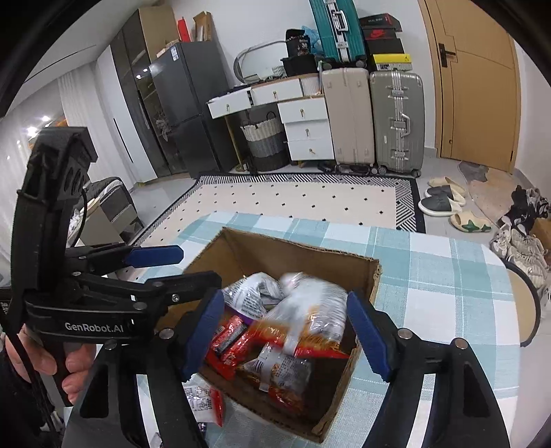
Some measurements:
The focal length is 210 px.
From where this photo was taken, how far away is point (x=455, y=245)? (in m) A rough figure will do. approx. 0.30 m
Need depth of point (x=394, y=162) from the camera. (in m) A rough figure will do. approx. 1.38 m
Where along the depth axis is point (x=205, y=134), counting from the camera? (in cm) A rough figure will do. approx. 186 cm
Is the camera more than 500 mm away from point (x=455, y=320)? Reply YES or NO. NO
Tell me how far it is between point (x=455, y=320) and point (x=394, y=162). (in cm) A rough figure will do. approx. 148 cm
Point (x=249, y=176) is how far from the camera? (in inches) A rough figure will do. approx. 76 in
